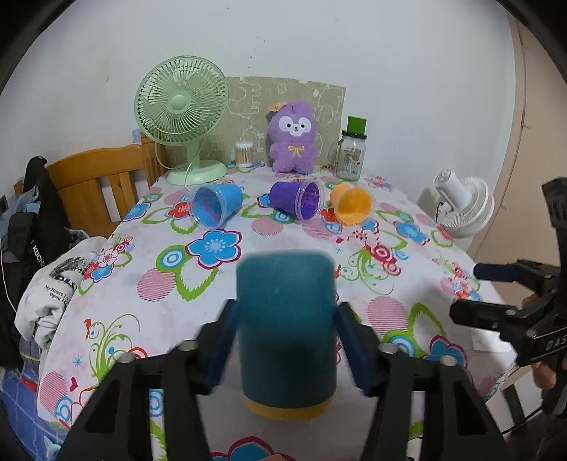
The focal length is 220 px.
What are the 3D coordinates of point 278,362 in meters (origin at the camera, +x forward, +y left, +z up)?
(0.105, 0.004, -0.061)

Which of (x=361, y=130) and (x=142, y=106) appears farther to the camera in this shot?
(x=361, y=130)

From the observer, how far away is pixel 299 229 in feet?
1.204

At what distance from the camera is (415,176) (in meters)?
0.774

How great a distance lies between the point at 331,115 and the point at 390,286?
58.2cm

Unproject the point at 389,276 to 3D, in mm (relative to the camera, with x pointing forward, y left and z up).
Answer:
(287, -150, -42)

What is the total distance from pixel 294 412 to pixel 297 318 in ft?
0.185

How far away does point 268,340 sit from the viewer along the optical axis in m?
0.108

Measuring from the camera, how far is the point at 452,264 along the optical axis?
12.55 inches

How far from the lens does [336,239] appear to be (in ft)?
1.149

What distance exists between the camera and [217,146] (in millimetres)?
614

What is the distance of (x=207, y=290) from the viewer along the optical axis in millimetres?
248

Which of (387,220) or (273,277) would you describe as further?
(387,220)

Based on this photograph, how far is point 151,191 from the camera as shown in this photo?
1.531 feet

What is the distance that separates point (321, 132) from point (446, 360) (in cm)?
71.2

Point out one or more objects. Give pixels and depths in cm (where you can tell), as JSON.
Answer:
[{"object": "green fan", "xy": [183, 117], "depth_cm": 36.9}, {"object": "blue cup", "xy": [216, 206]}, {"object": "orange cup", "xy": [353, 206], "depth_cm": 40.4}, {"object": "cotton-swab jar", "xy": [245, 154], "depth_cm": 60.4}, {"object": "purple cup", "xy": [298, 200], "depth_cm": 34.6}, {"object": "purple plush toy", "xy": [292, 140], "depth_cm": 54.9}]

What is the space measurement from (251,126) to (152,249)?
0.490 m
